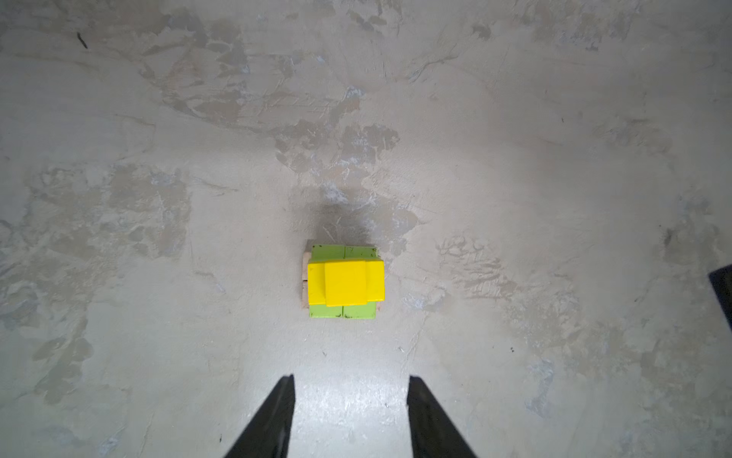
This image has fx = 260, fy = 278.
1. how far ahead along the gripper direction is the bright yellow block at pixel x=344, y=282
Use a full sentence.
The forward offset of the bright yellow block at pixel x=344, y=282 from the gripper's fingertips along the gripper's axis is 3.8 in.
